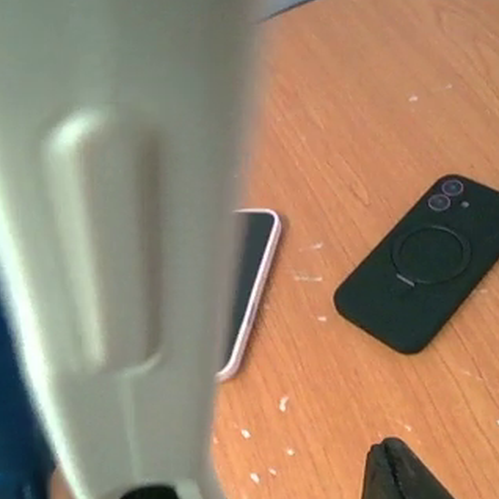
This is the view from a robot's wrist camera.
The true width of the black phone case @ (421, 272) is 7 centimeters.
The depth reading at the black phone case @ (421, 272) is 44 centimeters.
